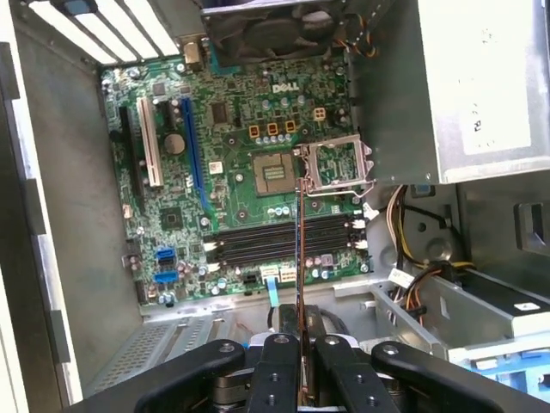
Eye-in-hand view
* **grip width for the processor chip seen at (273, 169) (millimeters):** 40
